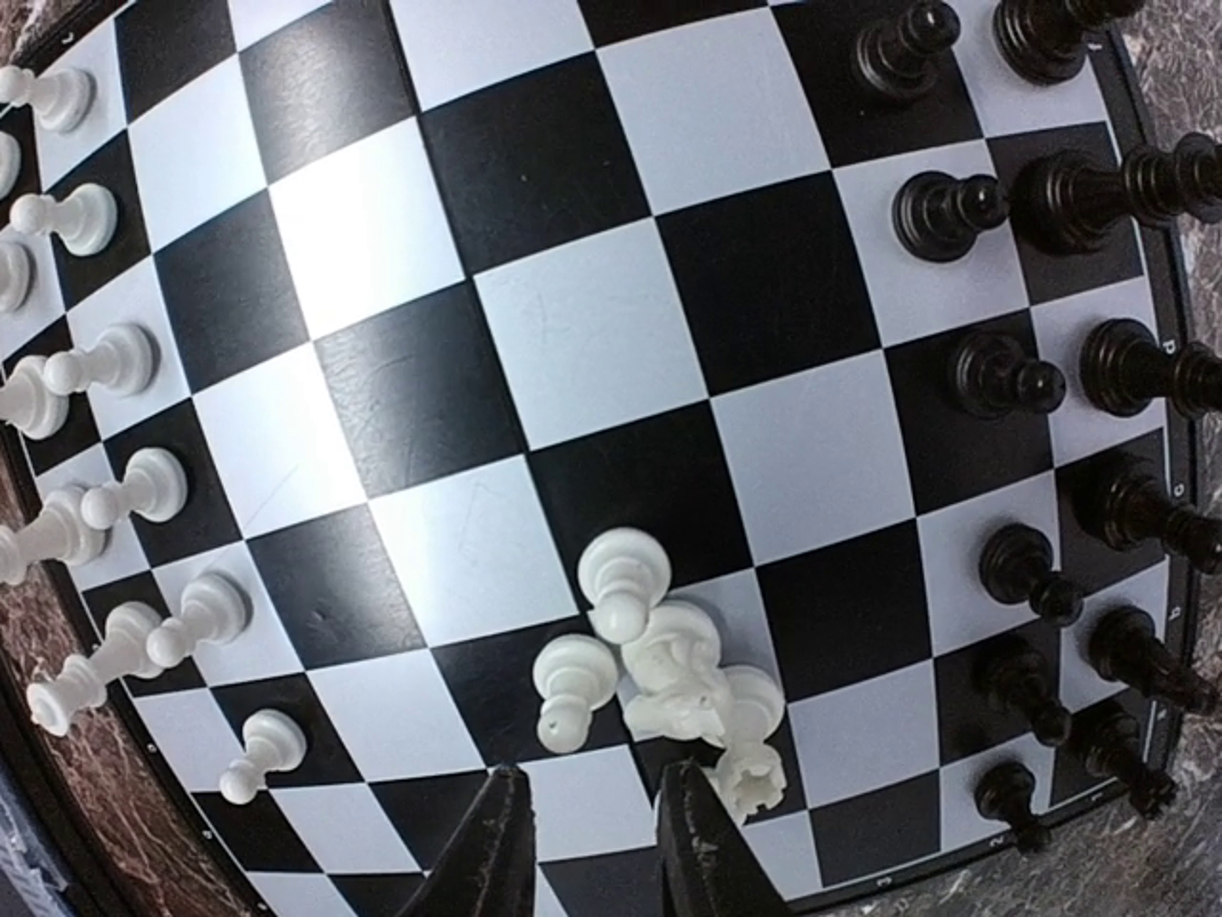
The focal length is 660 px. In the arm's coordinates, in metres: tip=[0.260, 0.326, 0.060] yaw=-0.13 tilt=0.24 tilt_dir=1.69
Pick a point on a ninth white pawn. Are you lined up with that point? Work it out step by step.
Ninth white pawn: pixel (86, 218)
Spot straight below the gripper: (604, 709)
Gap right in the image ≈ -0.107 m
Gap up in the image ≈ 0.098 m
Image right, in the arm's axes = (cos(yaw), sin(yaw)) = (cos(-0.13), sin(-0.13)) = (0.992, -0.130)
Image up, in the arm's axes = (-sin(yaw), cos(yaw)) = (0.130, 0.992)
Move = gap right · image right + gap up · image up = -0.107 · (0.992, -0.130) + 0.098 · (0.130, 0.992) = (-0.093, 0.111) m
Goal = tip + move = (0.260, 0.326) + (-0.093, 0.111) = (0.167, 0.437) m
Distance to move = √((-0.093)² + 0.111²) = 0.145 m
Lined up (within 0.02 m)? 0.145 ≥ 0.02, so no
